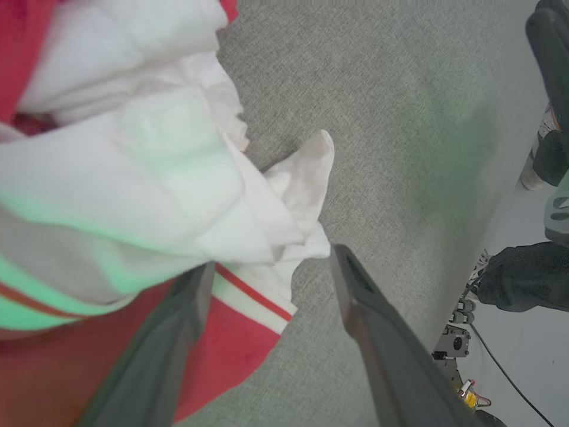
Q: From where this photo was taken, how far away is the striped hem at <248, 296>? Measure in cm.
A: 12.5 cm from the camera.
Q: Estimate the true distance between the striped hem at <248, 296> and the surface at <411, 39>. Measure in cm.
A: About 19.5 cm apart.
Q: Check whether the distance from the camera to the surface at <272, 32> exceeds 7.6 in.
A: no
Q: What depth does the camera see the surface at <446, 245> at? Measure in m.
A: About 0.224 m from the camera.
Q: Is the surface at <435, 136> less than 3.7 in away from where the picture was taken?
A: no
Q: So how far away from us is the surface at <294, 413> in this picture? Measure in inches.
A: The surface at <294, 413> sits about 6.4 in away.
